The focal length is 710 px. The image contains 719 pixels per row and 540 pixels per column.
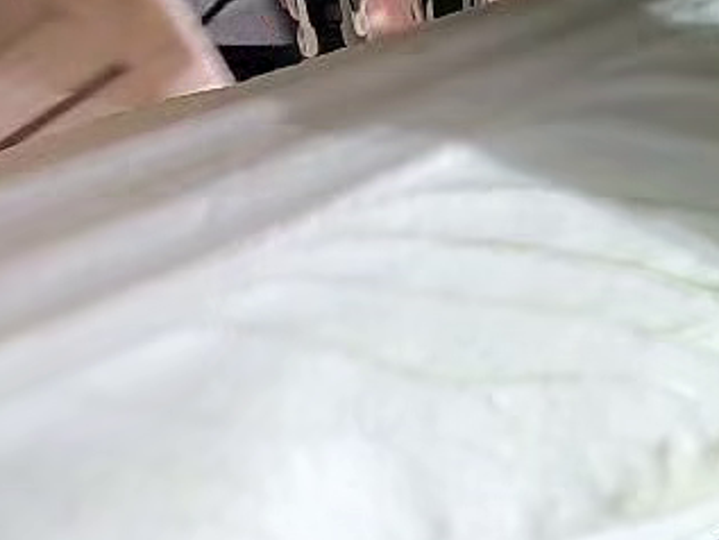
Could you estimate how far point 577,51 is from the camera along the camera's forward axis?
8.8 cm

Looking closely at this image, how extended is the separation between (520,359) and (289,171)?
0.122 ft

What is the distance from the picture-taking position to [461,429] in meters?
0.090

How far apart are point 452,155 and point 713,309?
0.039m

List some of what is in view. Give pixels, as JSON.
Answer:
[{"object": "pale cabbage", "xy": [450, 366]}]

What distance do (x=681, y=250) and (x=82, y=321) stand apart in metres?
0.073

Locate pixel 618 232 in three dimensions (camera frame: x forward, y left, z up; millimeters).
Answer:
(88, -33, 5)

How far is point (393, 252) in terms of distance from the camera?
9.0 cm

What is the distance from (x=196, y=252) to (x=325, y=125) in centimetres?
2.1

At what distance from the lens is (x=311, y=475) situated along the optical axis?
3.56 inches

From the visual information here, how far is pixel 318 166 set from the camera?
8.9 centimetres

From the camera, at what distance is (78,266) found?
9.0 centimetres

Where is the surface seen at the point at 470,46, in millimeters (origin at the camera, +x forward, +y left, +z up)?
(88, -14, 28)

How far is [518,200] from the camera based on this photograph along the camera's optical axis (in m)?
0.089

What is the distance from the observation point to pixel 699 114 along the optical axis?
0.087 m
